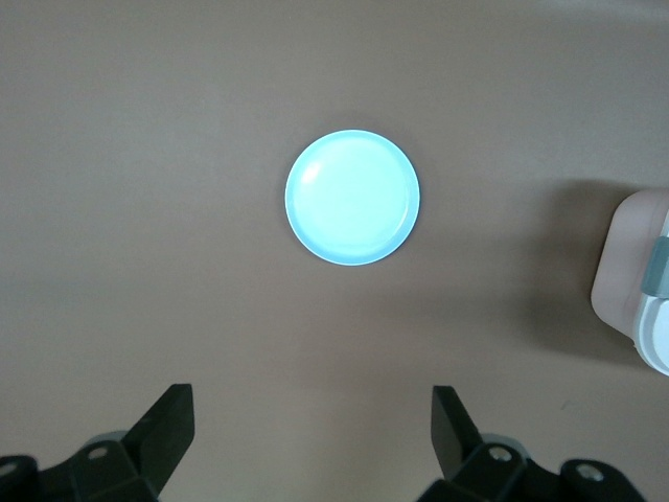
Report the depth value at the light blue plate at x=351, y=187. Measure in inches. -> 22.6 in.
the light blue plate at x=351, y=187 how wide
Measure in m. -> 0.186 m.
